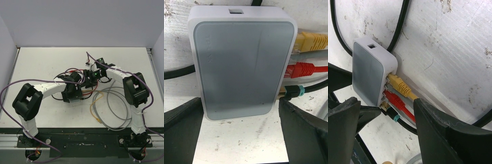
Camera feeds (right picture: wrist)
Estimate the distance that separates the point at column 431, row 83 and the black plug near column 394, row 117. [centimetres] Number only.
8
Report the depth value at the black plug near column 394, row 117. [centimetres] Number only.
21
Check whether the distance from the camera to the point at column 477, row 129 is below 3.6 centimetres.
No.
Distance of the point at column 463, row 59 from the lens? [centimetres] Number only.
14
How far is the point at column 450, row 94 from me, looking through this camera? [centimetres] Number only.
16
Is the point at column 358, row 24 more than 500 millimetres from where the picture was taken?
No.
